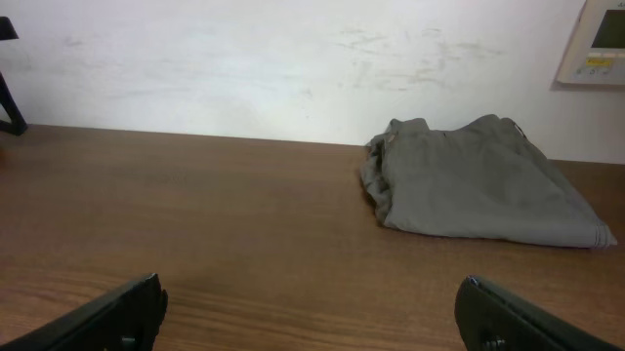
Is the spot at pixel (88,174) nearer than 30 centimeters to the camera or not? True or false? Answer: False.
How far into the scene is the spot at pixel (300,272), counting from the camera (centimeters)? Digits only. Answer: 33.1
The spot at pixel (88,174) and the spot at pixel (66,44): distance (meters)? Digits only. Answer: 0.290
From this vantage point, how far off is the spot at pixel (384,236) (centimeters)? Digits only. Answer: 38.5
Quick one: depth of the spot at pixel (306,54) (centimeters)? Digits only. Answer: 55.4
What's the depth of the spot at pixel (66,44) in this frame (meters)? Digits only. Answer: 0.603
